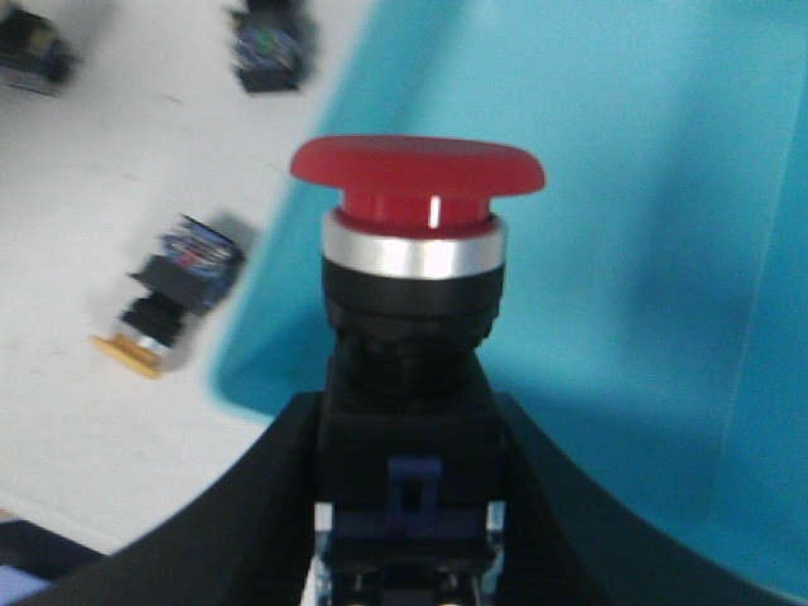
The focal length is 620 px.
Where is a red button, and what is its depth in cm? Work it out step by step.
Location: (410, 186)
Opposite edges: (305, 179), (522, 193)
Size in the image = √((522 − 305)² + (193 − 179)²) = 217 px
True size ≈ 3.2 cm
Depth = focal length × true size / size in the image = 620 × 3.2 / 217 = 9.1 cm
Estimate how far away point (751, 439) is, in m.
0.290
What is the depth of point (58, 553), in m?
0.311
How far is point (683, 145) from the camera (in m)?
0.350
